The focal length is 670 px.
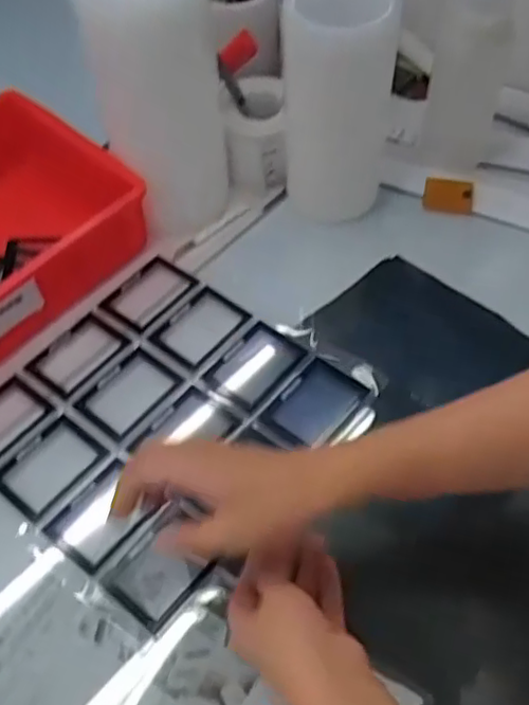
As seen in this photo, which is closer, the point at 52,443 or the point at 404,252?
the point at 52,443

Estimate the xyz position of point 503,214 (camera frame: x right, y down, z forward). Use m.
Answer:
(0.247, -0.141, 0.711)

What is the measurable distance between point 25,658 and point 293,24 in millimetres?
558

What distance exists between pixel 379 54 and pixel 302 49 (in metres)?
0.071

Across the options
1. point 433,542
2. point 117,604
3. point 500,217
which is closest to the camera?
point 117,604

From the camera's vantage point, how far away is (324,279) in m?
0.708

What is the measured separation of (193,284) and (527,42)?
1.356 feet

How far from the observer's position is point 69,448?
57.1 centimetres

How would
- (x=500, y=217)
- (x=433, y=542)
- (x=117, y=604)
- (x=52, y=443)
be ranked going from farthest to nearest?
(x=500, y=217) > (x=433, y=542) > (x=52, y=443) > (x=117, y=604)

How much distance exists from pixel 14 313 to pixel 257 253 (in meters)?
0.240

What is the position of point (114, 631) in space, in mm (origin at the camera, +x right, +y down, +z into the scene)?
(-111, 207, 481)

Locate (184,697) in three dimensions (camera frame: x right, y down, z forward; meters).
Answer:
(-0.057, 0.244, 0.455)

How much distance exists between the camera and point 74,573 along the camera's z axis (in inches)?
19.94

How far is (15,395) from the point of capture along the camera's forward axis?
0.606 m

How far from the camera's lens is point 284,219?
70.1 centimetres

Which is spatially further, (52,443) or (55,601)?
(52,443)

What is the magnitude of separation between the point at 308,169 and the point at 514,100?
242mm

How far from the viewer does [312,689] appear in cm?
34.7

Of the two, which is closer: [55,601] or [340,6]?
[55,601]

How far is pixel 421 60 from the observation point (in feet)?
2.839

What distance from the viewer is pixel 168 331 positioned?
2.097ft

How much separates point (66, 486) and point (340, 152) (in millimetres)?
447

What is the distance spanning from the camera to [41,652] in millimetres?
476
